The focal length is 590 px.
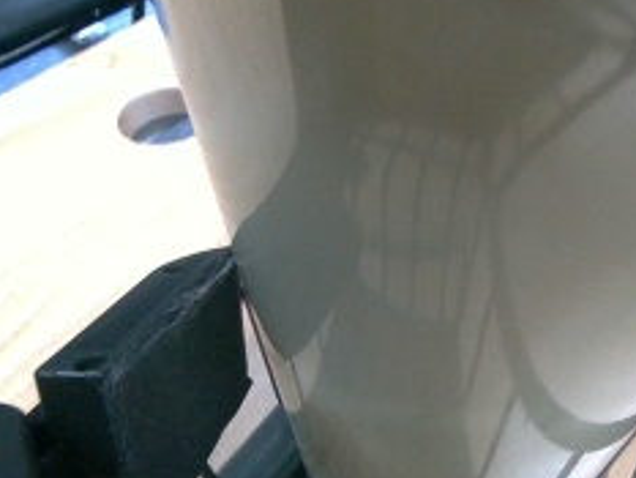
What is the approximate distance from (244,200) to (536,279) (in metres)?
0.031

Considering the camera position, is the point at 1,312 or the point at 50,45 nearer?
the point at 1,312

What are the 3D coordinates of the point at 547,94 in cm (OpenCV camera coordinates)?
(1.6, -1.0, 3.9)

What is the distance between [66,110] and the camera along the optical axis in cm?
34.9

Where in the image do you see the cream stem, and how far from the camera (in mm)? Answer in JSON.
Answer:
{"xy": [459, 277], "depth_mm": 53}

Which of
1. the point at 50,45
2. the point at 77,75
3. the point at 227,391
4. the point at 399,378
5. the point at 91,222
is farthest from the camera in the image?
the point at 50,45

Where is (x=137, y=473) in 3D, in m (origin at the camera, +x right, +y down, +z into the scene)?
(-0.020, 0.027, 0.071)

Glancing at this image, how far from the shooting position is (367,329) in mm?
64

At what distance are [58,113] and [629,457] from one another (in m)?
0.323

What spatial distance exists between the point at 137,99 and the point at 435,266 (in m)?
0.326

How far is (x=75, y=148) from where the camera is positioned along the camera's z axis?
1.070ft

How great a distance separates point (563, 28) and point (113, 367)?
5.6 cm

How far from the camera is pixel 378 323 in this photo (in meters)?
0.062

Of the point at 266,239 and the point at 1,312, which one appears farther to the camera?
the point at 1,312

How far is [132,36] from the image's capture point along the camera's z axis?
0.394 m

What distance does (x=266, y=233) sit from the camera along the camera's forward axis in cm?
6.5

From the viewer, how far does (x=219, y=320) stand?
8.5 centimetres

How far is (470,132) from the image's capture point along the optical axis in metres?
0.043
